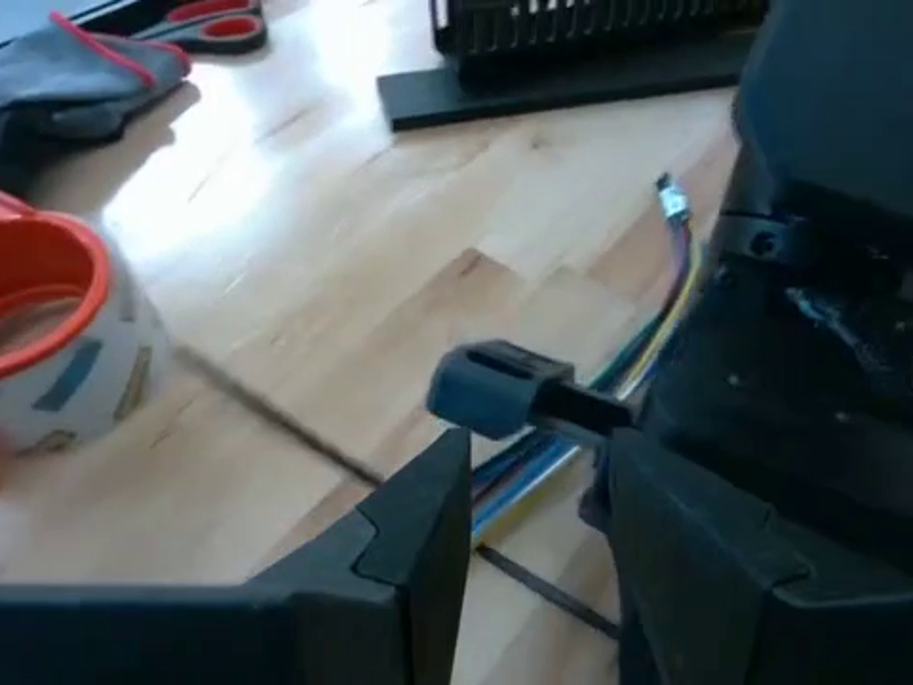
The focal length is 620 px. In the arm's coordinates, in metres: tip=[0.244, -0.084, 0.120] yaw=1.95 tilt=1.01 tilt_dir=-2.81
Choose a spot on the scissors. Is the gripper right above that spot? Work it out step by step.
Scissors: at (212, 37)
Going straight down, the gripper lands at: (479, 643)
Error right in the image: about -0.191 m
Error up in the image: about 0.382 m
Image right, in the arm's axes = (cos(yaw), sin(yaw)) = (cos(1.95), sin(1.95)) = (-0.370, 0.929)
Image up, in the arm's axes = (-sin(yaw), cos(yaw)) = (-0.929, -0.370)
Move = error right * image right + error up * image up = -0.191 * (-0.370, 0.929) + 0.382 * (-0.929, -0.370) = (-0.284, -0.319) m
New position = tip + move = (0.244, -0.084) + (-0.284, -0.319) = (-0.040, -0.403) m
Distance to move = sqrt((-0.284)^2 + (-0.319)^2) = 0.427 m
Lined up (within 0.02 m)? 0.427 >= 0.02, so no
